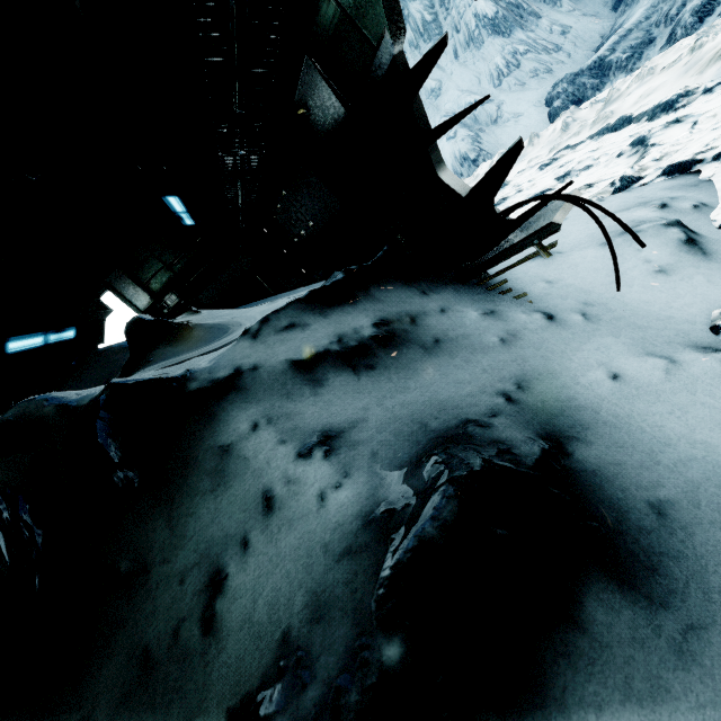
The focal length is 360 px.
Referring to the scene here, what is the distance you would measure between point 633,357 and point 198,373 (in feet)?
7.02

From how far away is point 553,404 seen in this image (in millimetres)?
1607

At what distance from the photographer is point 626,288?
240 cm

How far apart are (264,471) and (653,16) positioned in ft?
72.2

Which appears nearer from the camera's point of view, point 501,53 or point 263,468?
point 263,468

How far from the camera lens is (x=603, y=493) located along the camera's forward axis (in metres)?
1.19

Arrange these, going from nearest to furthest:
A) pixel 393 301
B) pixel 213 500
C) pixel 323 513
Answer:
pixel 323 513 < pixel 213 500 < pixel 393 301

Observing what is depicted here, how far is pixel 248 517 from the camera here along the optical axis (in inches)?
47.1

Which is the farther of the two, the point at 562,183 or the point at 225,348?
the point at 562,183

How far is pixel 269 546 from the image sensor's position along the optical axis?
1096mm

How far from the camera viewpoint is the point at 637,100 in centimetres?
920

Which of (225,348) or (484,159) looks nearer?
(225,348)

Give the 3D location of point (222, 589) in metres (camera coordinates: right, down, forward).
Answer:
(-0.41, 0.68, 1.07)

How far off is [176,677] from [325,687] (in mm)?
603

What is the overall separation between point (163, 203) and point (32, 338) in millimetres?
1947

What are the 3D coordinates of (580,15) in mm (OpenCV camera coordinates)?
(11341, -17779, 18562)

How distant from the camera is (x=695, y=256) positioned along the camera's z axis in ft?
8.18

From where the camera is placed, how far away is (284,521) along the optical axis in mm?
1130

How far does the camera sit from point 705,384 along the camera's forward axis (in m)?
1.66

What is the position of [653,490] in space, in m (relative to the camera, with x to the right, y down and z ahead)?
(1.02, 0.45, 1.25)

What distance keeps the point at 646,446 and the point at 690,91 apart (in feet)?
31.5

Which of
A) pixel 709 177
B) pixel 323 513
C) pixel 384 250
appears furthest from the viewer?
pixel 709 177

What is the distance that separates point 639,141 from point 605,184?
1.23 meters
